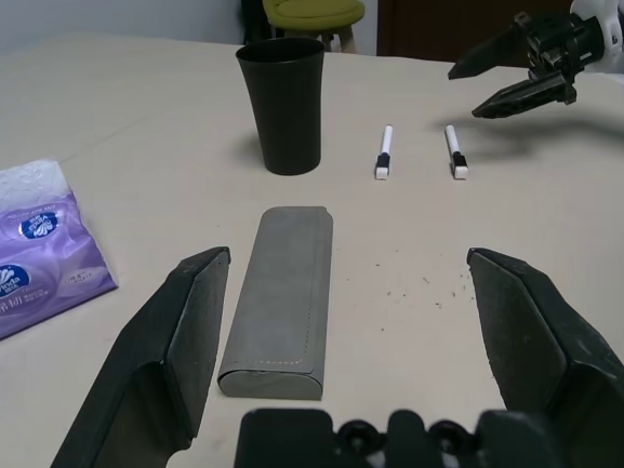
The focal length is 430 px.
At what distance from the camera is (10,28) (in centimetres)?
133.8

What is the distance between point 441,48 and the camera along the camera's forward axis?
7.250 ft

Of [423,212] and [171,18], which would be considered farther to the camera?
[171,18]

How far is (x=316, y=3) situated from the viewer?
1.66 meters

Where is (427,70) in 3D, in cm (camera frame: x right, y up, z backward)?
(18.1, 25.6, -66.2)

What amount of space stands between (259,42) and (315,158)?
0.404 ft

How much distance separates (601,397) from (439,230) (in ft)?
0.93

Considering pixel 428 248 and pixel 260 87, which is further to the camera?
pixel 260 87

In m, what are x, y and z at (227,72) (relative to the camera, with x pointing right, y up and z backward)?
(-0.142, 0.272, -0.719)

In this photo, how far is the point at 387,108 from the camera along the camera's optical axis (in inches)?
21.80

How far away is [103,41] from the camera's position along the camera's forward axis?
38.76 inches

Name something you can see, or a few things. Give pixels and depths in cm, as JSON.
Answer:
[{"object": "case", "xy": [280, 295], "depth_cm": 26.9}]

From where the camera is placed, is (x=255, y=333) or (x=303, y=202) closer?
(x=255, y=333)

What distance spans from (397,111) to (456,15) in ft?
6.22

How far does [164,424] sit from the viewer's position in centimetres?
8.5

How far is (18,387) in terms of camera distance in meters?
0.26

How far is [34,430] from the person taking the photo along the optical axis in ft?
0.78
